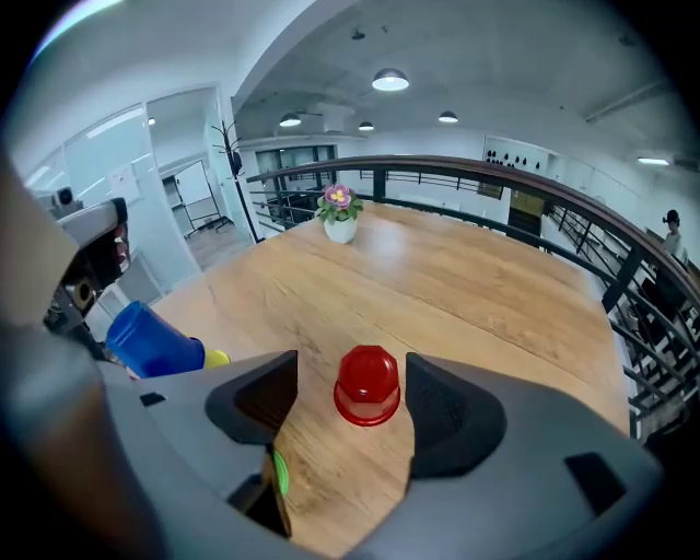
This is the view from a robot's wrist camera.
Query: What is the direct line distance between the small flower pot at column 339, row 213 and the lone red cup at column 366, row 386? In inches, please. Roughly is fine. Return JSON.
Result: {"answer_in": 14}
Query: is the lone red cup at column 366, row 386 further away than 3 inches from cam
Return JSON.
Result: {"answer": true}
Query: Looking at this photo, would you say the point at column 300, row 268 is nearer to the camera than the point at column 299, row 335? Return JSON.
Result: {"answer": false}
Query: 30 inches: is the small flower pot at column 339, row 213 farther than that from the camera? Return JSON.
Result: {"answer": false}
